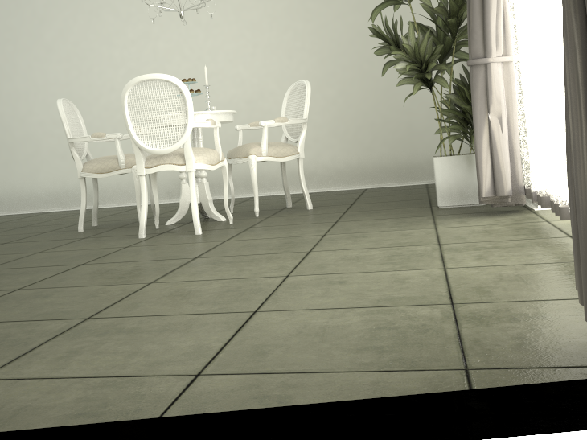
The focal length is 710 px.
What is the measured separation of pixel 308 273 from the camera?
2.93 meters

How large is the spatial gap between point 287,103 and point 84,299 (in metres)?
3.59

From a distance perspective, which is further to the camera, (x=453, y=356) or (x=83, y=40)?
(x=83, y=40)

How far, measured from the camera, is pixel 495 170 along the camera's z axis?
424 centimetres

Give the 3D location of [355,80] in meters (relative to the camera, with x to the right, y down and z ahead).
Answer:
(0.66, -1.49, 7.48)

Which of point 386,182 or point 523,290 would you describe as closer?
point 523,290

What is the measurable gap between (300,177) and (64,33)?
3.96 m

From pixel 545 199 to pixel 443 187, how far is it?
135 centimetres

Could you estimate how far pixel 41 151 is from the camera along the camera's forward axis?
818 centimetres

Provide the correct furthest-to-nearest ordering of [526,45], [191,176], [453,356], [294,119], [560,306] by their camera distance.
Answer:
[294,119], [191,176], [526,45], [560,306], [453,356]

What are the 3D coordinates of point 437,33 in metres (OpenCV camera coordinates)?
(1.08, -1.38, 5.20)

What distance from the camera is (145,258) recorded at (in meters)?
3.75

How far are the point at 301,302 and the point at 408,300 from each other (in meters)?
0.35

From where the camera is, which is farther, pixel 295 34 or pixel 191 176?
pixel 295 34

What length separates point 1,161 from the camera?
8.28 meters

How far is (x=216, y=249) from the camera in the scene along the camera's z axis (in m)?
3.86

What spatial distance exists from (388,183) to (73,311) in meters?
5.34

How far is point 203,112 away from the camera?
5.11 m

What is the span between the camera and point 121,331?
7.29 feet

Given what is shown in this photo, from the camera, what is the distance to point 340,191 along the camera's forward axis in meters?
7.53

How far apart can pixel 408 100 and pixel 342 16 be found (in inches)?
44.9

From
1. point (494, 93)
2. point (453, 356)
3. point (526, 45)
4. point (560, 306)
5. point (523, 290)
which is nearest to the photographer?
point (453, 356)

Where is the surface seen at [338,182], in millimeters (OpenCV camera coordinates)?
(486, -406, 7638)
